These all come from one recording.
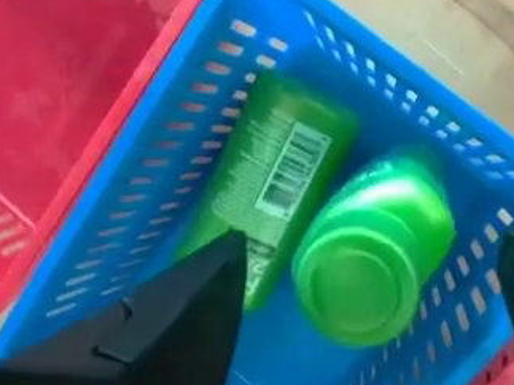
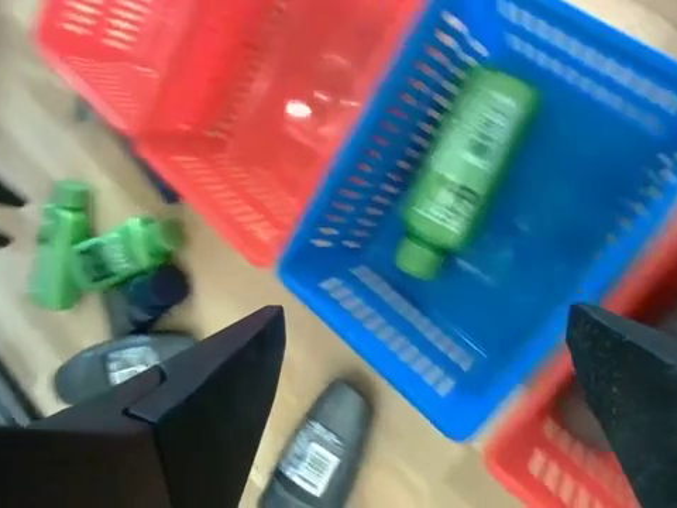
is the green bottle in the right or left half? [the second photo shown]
right
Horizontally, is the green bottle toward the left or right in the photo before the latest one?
right
